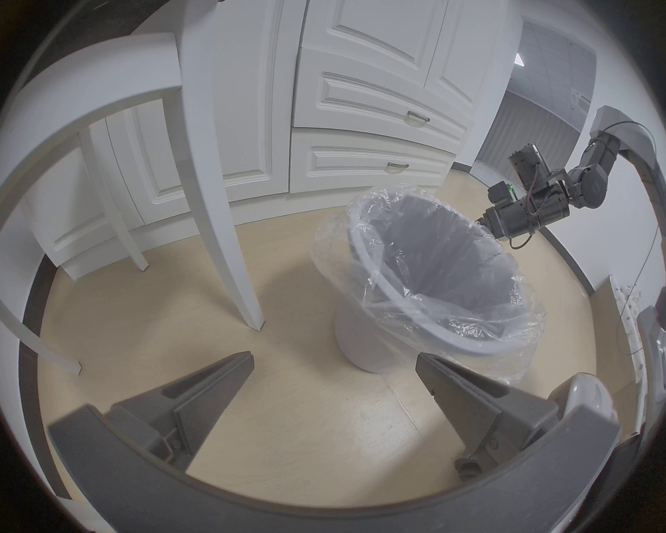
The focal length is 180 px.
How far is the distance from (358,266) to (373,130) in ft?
1.63

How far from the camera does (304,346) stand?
31.4 centimetres

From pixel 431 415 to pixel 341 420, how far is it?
0.17 meters

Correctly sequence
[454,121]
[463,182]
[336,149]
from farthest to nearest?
[463,182]
[454,121]
[336,149]

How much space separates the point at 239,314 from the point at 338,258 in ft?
0.91

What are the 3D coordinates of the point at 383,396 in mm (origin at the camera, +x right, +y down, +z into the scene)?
(90, 231, 273)

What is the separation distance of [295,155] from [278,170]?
60 millimetres

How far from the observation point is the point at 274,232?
49.9 cm

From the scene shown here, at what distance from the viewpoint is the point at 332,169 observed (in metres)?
0.50

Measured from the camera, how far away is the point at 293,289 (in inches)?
15.31

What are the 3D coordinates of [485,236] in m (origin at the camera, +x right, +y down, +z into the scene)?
(0.224, -0.045, 0.213)

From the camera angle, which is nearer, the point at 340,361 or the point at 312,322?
the point at 340,361

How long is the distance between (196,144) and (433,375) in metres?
0.19

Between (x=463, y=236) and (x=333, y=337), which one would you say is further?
(x=333, y=337)

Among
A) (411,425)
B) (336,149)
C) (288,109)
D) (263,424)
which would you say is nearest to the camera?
(263,424)

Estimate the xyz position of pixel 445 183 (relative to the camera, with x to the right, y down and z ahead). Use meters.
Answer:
(0.870, -0.651, 1.169)

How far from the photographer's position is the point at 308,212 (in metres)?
0.59

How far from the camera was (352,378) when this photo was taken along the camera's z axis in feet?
0.95

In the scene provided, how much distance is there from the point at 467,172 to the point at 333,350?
2741 millimetres

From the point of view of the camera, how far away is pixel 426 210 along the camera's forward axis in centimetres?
24.1

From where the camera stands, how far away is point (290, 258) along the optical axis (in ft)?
1.46

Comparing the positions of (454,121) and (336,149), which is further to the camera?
(454,121)

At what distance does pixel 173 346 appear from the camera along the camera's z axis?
25.5cm
